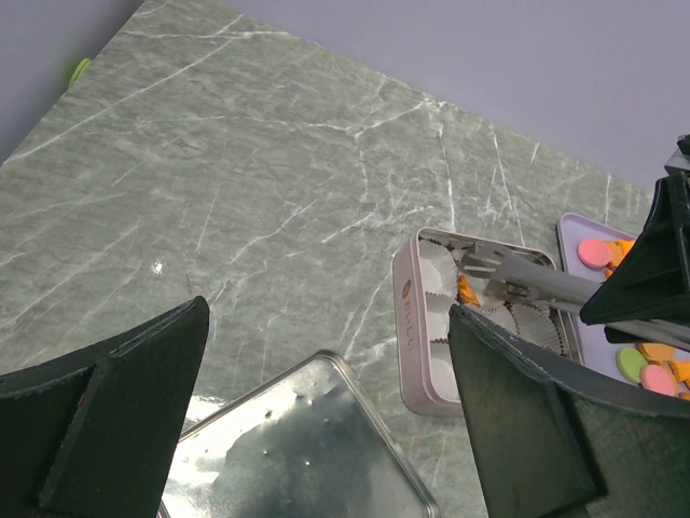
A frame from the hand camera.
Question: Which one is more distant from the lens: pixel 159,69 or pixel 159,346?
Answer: Pixel 159,69 is farther.

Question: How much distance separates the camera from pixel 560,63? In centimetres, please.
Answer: It's roughly 60.0 centimeters from the lens.

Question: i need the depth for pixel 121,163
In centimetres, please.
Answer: Looks like 42.9 centimeters.

